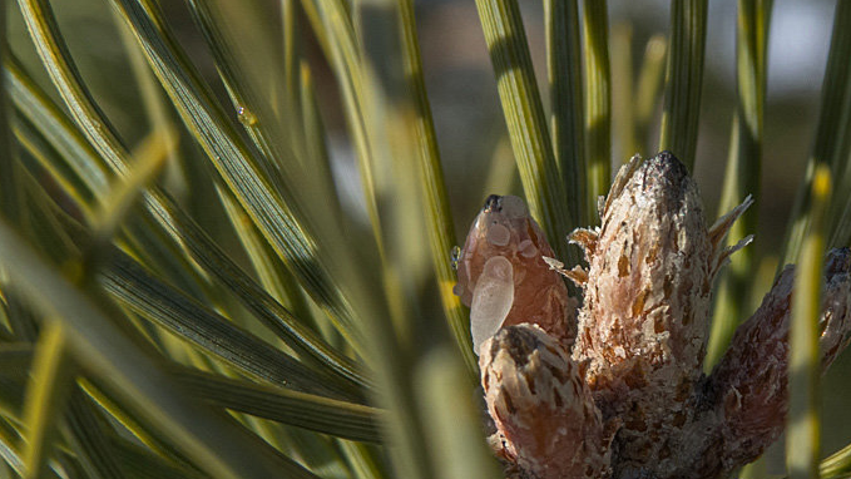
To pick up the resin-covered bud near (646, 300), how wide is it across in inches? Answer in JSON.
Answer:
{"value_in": 0.2}
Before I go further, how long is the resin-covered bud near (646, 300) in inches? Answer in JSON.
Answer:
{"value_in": 0.5}
